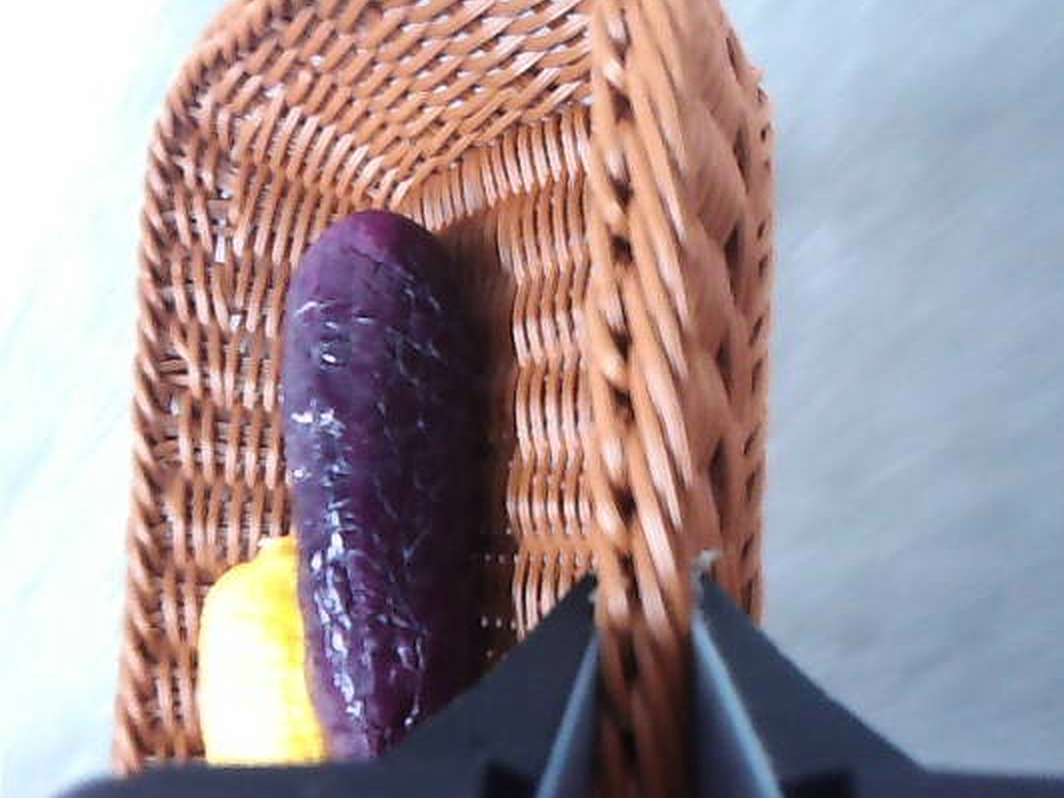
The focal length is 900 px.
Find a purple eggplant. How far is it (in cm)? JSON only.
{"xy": [383, 485], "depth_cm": 20.2}
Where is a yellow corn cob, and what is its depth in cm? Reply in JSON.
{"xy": [257, 665], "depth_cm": 20.8}
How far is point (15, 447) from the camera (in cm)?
66.3
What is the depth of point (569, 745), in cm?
9.2
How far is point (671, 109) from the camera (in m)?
0.124
